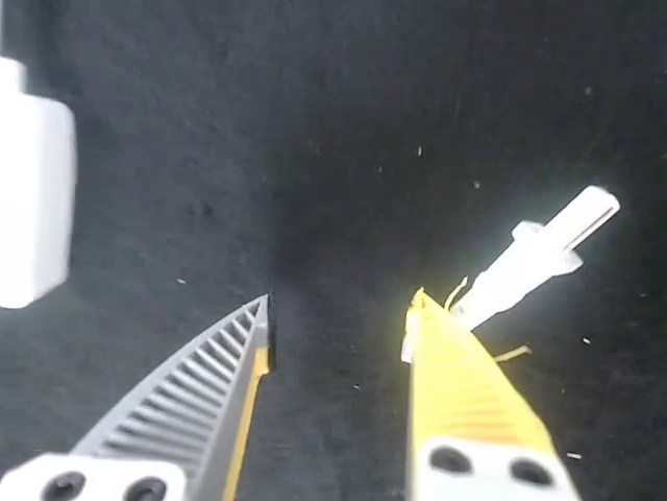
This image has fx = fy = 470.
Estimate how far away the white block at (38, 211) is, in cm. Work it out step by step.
Real size ≈ 5.1 cm
Endpoints: (38, 96), (38, 299)
Size in the image = 299 - 96 = 203 px
Depth = focal length * real size / size in the image = 470 * 5.1 / 203 = 11.8 cm
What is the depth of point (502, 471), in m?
0.071
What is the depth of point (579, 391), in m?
0.135
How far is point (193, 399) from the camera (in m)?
0.088
